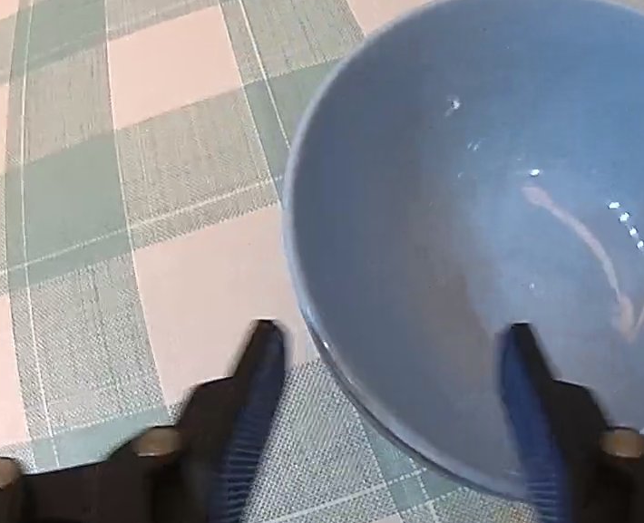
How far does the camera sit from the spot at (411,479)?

~20.4 cm

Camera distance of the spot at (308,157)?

~15.4 cm

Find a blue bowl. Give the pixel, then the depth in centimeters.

(552,238), 20.3 cm

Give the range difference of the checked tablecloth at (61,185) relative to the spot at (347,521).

~6.9 cm

